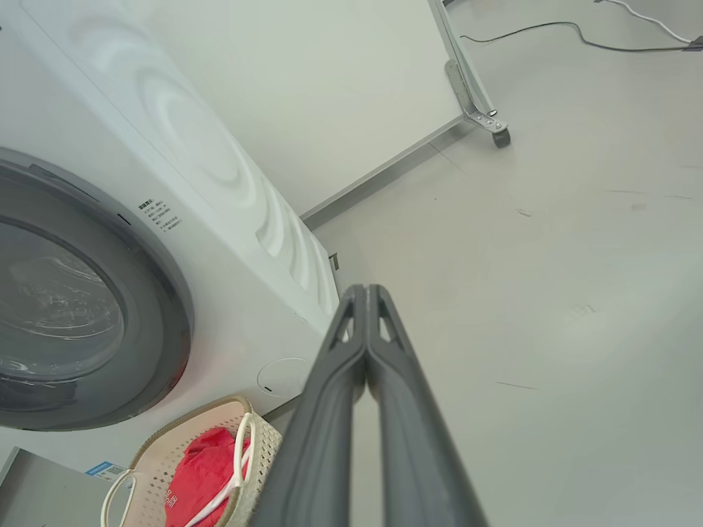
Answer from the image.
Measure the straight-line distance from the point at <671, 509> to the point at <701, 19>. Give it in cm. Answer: About 115.9 cm.
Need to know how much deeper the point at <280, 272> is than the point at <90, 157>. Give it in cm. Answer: About 20.5 cm.
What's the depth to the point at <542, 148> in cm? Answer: About 88.2 cm.
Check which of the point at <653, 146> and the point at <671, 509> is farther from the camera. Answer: The point at <653, 146>.
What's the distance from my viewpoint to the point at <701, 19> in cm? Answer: About 88.4 cm.
